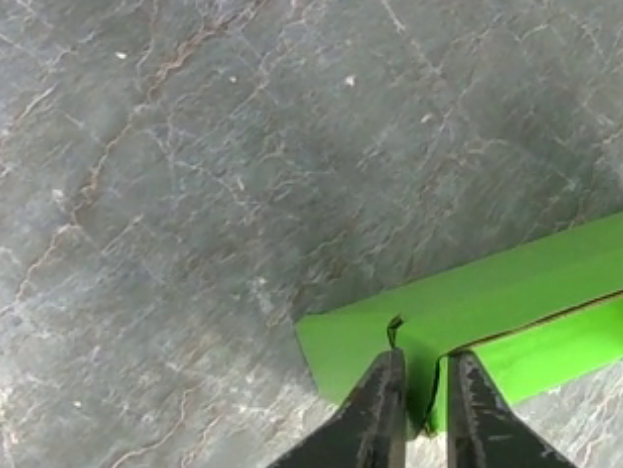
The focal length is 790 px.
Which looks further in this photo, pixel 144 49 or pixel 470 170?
pixel 470 170

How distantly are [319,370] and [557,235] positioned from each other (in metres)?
0.080

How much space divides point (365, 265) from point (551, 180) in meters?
0.070

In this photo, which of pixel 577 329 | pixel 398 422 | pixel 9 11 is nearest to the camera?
pixel 398 422

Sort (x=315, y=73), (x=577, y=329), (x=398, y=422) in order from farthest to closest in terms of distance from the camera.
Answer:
1. (x=315, y=73)
2. (x=577, y=329)
3. (x=398, y=422)

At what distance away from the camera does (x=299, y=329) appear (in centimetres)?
22.9

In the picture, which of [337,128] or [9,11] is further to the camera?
[337,128]

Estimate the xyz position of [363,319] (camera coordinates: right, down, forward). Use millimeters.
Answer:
(13, 20, 188)

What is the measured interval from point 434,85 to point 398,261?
0.180ft

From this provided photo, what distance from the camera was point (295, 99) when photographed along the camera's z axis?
0.757 feet

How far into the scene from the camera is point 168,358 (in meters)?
0.224

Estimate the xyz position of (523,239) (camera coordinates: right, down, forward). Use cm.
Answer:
(6.9, 0.2, 25.3)

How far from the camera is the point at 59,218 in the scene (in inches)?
8.48

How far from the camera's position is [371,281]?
0.239m

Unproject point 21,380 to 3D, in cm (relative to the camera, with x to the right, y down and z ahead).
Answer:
(-7.3, 3.8, 21.4)

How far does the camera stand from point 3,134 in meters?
0.212

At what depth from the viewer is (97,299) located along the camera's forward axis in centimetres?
21.8

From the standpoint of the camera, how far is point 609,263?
0.555 feet

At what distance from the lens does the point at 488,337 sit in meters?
0.151

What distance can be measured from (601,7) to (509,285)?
136mm

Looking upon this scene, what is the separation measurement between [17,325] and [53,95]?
0.059 m

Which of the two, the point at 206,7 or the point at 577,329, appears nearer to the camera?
the point at 577,329

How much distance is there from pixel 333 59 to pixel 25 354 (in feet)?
0.378
